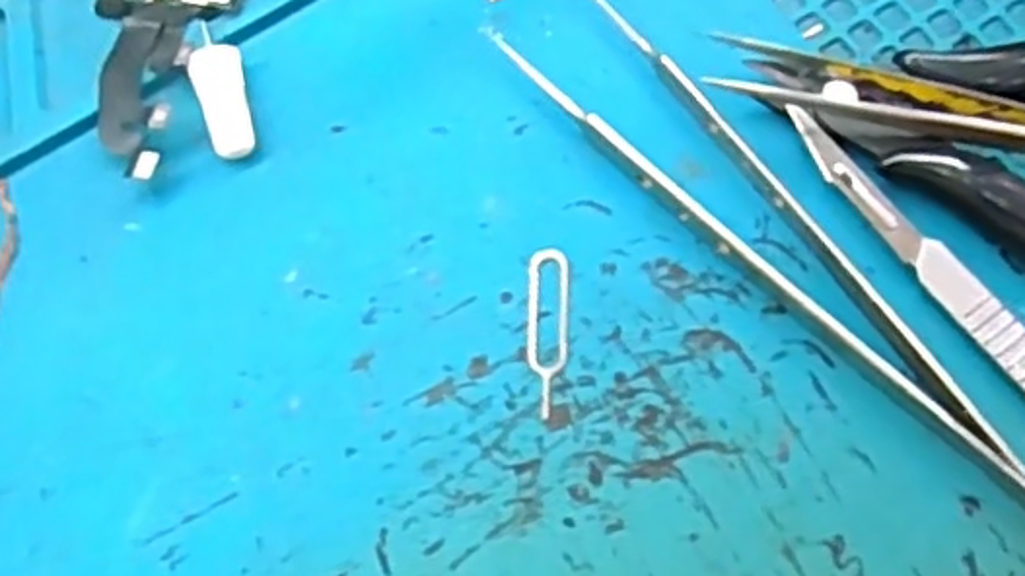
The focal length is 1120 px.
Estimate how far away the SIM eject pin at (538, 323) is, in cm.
21.7
